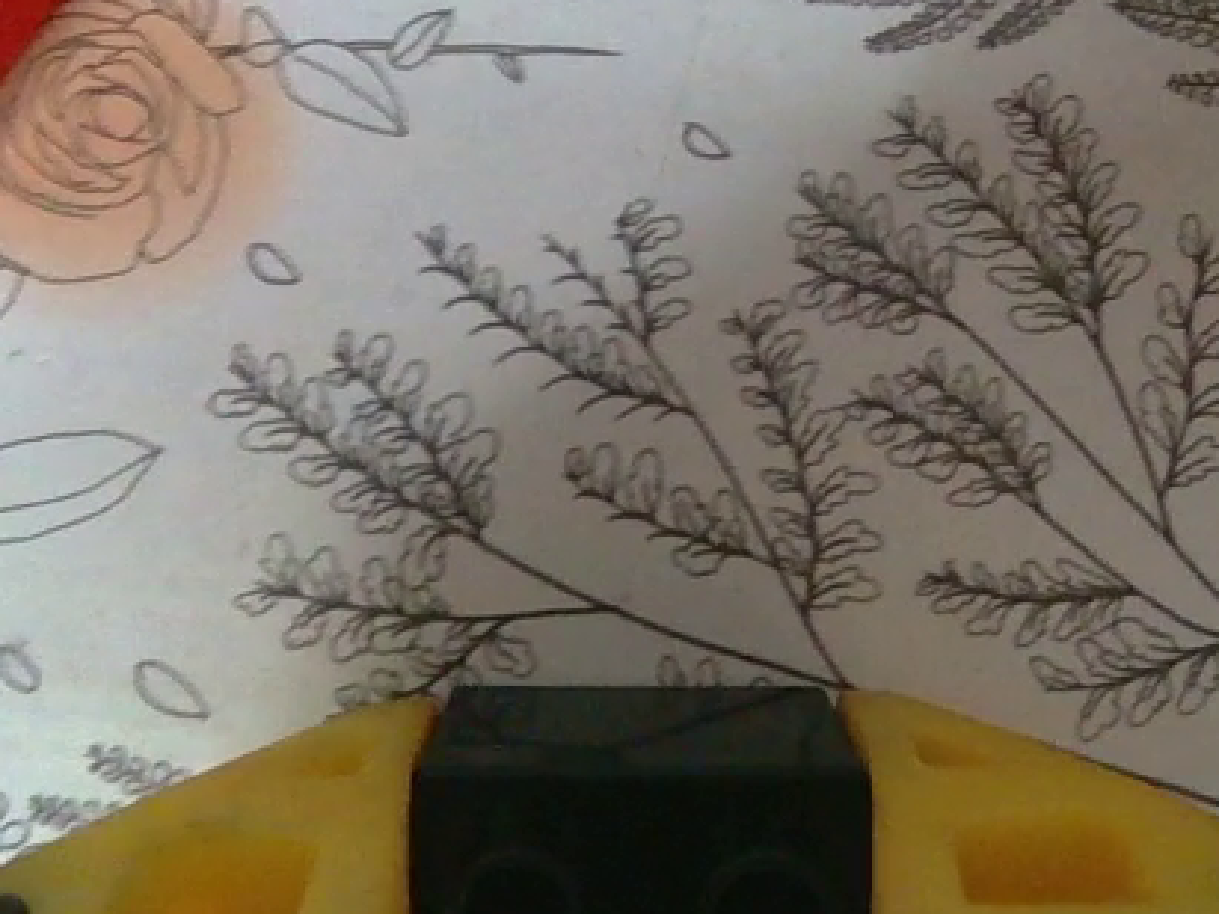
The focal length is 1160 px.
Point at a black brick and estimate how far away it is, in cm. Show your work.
Position in the image: (642, 903)
Edge pixels: (410, 860), (870, 860)
Apparent size = 870 - 410 = 460 px
Actual size ≈ 3.2 cm
Distance from the camera = focal length × actual size / apparent size = 1160 × 3.2 / 460 = 8.1 cm
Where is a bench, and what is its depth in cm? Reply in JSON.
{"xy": [909, 206], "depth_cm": 9.7}
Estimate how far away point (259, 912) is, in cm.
6.2
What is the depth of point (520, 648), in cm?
9.7
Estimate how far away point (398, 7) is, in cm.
9.7
